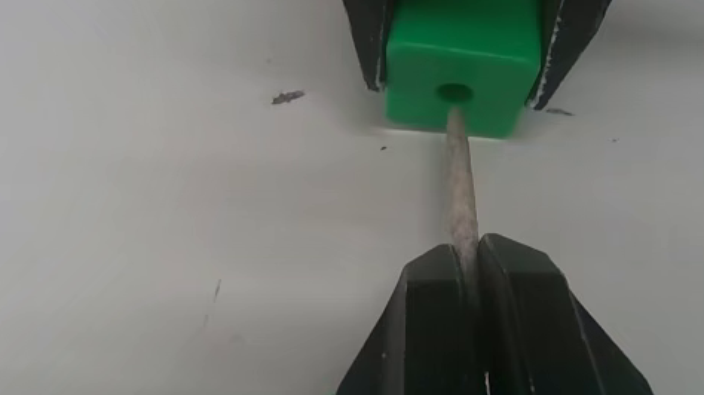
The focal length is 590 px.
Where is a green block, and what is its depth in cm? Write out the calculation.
Location: (465, 45)
Endpoints: (392, 25), (539, 45)
Size in the image = √((539 - 392)² + (45 - 25)²) = 148 px
Actual size ≈ 2.7 cm
Distance from the camera = focal length × actual size / size in the image = 590 × 2.7 / 148 = 10.8 cm
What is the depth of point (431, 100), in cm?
11.8
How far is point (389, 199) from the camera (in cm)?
12.2
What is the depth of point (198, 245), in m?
0.119
